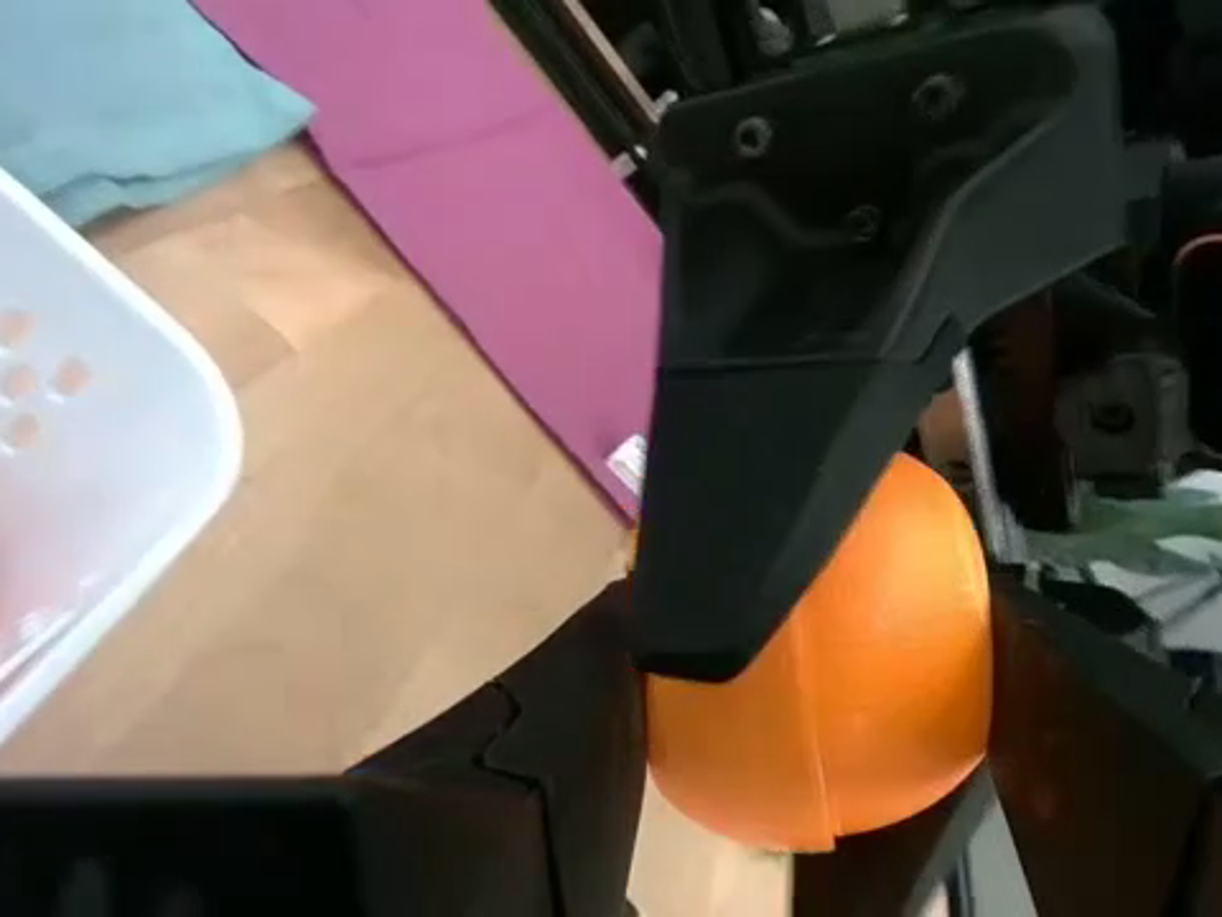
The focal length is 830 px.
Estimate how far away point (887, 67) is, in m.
0.102
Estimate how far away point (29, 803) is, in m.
0.034
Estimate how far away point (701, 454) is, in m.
0.089
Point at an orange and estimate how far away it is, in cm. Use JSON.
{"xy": [805, 752], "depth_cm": 8.6}
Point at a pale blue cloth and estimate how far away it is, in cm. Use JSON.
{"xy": [105, 92], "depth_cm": 25.1}
